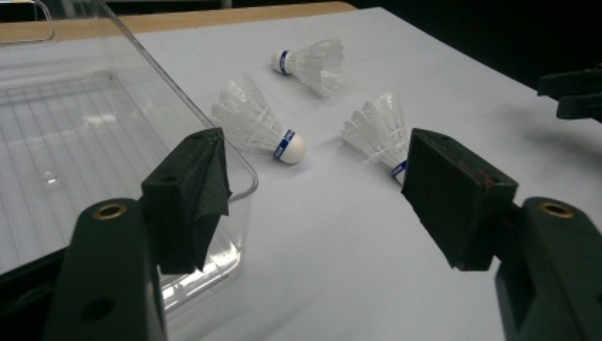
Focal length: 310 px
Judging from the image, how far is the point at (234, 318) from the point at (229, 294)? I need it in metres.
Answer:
Around 0.014 meters.
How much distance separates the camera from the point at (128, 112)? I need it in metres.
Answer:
Around 0.268 meters.
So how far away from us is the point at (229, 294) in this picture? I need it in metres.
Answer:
Around 0.177 meters.
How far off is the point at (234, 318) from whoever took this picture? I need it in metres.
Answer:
Around 0.168 meters.
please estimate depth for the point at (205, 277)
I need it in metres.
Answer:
Around 0.177 meters.
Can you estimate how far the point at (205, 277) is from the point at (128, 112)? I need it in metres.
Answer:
Around 0.173 meters.
